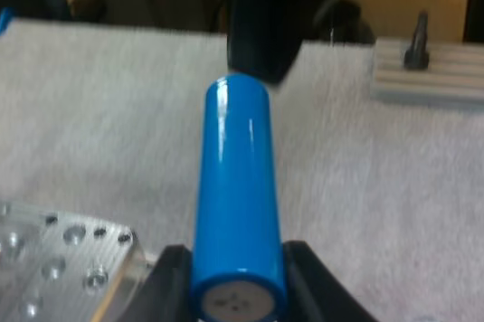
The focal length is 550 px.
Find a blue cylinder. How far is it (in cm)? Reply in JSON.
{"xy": [237, 284], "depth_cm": 7.8}
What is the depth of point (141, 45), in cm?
68.8
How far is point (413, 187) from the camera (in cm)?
47.8
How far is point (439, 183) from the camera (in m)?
0.478
